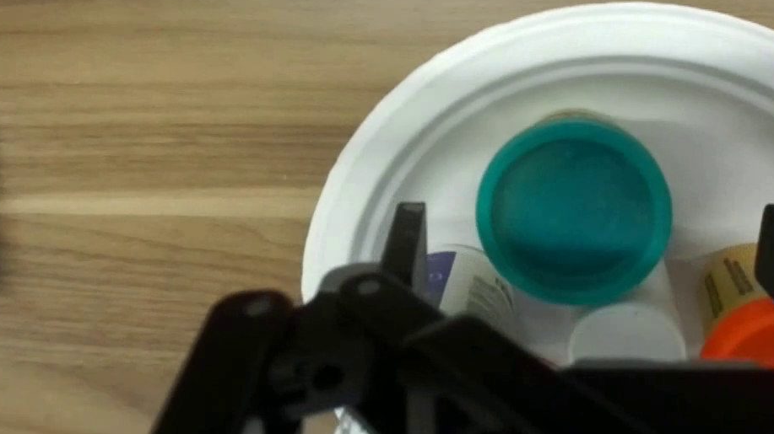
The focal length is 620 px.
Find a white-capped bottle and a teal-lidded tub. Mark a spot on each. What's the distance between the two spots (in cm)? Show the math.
White-capped bottle: pixel (626, 334), depth ≈ 16.4 cm
Teal-lidded tub: pixel (575, 212), depth ≈ 16.1 cm
Offset in the image plane ≈ 3.6 cm
Depth offset = 16.4 − 16.1 = 0.3 cm
Total distance = √(offset in the image plane² + depth offset²) = √(3.6² + 0.3²) = 3.6 cm
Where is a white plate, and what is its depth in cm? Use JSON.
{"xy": [635, 30], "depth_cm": 18.0}
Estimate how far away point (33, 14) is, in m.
0.236
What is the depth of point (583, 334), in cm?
16.7
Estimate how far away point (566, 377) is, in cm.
8.6
